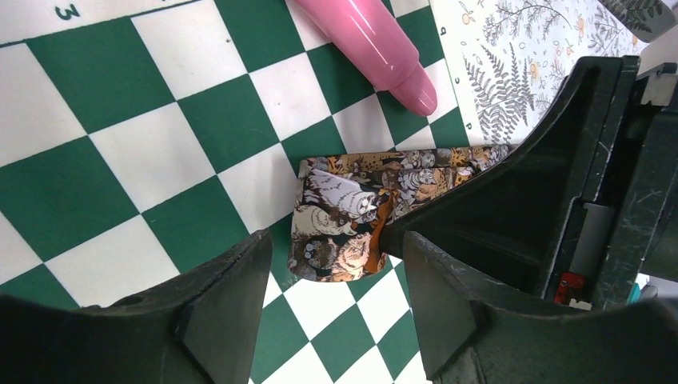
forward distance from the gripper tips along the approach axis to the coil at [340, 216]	15 mm.
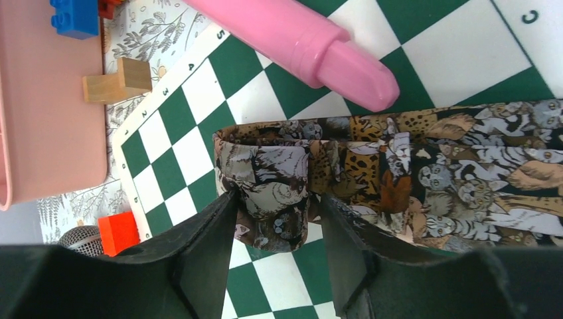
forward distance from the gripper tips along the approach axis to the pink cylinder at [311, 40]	45 mm.
